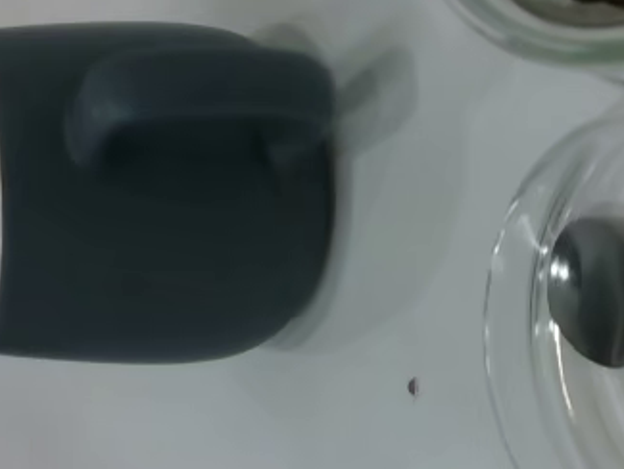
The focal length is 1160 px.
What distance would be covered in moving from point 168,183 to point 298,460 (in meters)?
0.10

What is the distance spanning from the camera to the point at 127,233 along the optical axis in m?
0.27

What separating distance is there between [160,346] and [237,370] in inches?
2.53

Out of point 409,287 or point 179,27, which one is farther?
point 179,27

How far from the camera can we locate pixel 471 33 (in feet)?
0.84

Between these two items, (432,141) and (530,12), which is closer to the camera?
(530,12)

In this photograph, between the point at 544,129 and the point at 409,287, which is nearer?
the point at 544,129

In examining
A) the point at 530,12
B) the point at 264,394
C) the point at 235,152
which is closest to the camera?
the point at 530,12

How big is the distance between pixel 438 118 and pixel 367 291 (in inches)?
2.02

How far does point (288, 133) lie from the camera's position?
0.902 ft

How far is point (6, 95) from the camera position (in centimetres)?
26.8

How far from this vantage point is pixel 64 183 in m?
0.27

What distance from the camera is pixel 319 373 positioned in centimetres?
31.5

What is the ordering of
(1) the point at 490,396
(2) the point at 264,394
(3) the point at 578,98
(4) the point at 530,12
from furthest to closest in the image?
(2) the point at 264,394
(1) the point at 490,396
(3) the point at 578,98
(4) the point at 530,12

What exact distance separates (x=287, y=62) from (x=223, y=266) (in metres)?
0.06

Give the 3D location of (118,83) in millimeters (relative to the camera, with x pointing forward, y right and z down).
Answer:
(250, -41, -32)

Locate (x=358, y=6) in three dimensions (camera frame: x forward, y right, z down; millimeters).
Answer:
(296, 12, -57)

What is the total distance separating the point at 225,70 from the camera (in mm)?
255

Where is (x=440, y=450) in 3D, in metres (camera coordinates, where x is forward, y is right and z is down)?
(0.267, 0.030, 0.050)

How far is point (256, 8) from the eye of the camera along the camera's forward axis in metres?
0.34

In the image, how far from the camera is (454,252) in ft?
0.86

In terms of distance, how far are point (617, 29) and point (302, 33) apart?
0.695ft

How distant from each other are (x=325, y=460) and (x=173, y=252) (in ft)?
0.25
